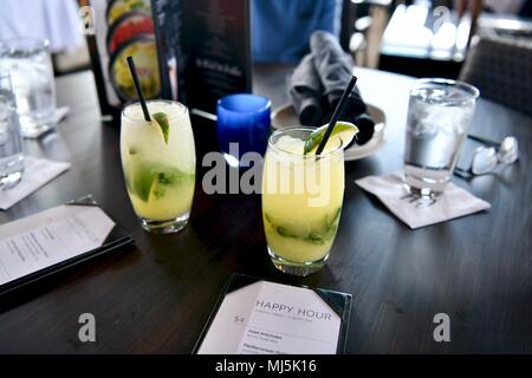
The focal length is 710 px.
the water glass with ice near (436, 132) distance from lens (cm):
82.8
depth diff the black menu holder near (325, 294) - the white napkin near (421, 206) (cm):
-13.5
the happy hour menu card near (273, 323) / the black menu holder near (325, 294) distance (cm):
6.2
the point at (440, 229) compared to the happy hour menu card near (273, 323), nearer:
happy hour menu card near (273, 323)
